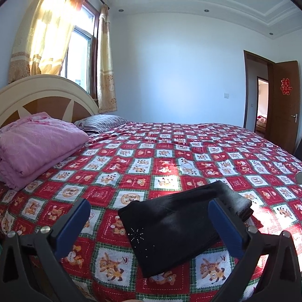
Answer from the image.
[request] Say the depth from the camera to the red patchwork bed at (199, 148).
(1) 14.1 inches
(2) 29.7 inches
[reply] 2
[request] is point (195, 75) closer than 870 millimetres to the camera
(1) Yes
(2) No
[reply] 2
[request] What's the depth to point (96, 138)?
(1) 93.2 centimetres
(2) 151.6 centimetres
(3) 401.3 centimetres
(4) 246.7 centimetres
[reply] 1
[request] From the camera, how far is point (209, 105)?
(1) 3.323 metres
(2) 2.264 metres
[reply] 2
